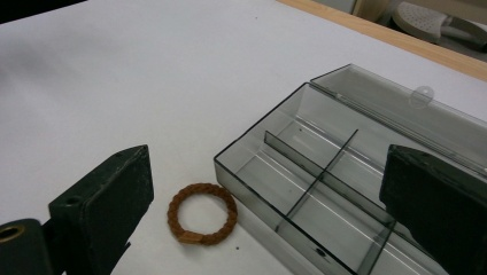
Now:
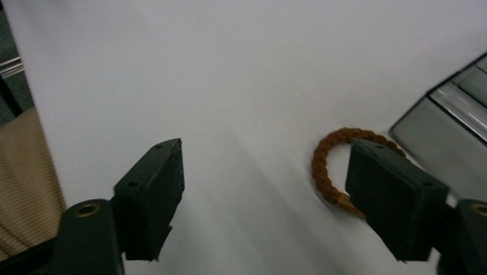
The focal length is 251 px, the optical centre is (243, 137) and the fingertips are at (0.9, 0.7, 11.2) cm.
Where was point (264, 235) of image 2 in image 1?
out of view
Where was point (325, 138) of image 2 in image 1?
[177, 193]
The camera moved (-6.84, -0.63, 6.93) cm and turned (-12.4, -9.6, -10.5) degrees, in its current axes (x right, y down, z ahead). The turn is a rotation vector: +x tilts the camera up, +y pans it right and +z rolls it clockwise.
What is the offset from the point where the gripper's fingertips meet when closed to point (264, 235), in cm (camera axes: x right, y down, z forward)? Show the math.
Match in image 1: out of view, so can't triangulate
Depth by eye ≈ 12.4 cm
Right of the camera = (x − centre x) × depth / focal length = (264 − 243) × 12.4 / 251 = 1.0 cm
Down from the camera = (y − centre y) × depth / focal length = (235 − 137) × 12.4 / 251 = 4.8 cm
From the fingertips = (right, down, depth) − fingertips = (1.0, 4.8, 12.4) − (0.9, 0.7, 11.2) = (0.1, 4.1, 1.2) cm
If I closed now, would that point be between the fingertips? no
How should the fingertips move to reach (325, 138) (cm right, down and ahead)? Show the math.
Match in image 1: (177, 193)
Lens distortion: small
Corrected for the turn = (177, 193) rotated by (12.4, 9.6, 10.5) degrees = (217, 129)
Parallax in x = 217 − 325 = -108 px
Pixels from centre = 217 − 243 = -26 px
Depth = (focal length × move right − pixels from centre × move ahead) / parallax = (251 × (-6.84) − (-26) × 6.93) / (-108) = (-1716.84 − (-180.18)) / (-108) = -1536.66 / (-108) = 14.2 cm
Right of the camera = (x − centre x) × depth / focal length = (325 − 243) × 14.2 / 251 = 4.6 cm
Down from the camera = (y − centre y) × depth / focal length = (138 − 137) × 14.2 / 251 = 0.1 cm
From the fingertips = (right, down, depth) − fingertips = (4.6, 0.1, 14.2) − (0.9, 0.7, 11.2) = (3.7, -0.6, 3.0) cm
If I closed now, would that point be between the fingertips? no
